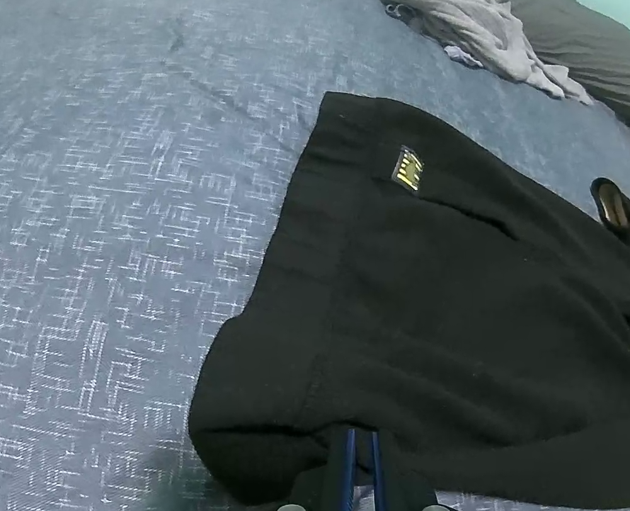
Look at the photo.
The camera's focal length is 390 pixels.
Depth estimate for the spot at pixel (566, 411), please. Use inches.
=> 8.3 inches.
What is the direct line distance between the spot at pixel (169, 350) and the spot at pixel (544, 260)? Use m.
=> 0.289 meters.
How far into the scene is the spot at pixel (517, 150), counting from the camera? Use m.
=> 0.433 meters.
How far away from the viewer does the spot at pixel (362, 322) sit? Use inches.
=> 8.5 inches.
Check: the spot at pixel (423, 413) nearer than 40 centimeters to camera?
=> Yes.
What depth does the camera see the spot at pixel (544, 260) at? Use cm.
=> 28.5 centimeters.
